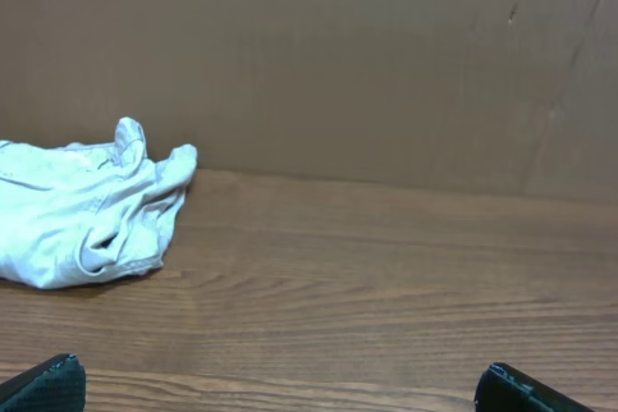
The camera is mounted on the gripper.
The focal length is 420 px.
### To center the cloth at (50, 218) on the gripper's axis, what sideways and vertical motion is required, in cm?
left by 21.8; down by 8.5

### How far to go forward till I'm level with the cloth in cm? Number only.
27.7

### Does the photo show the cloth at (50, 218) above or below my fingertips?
above

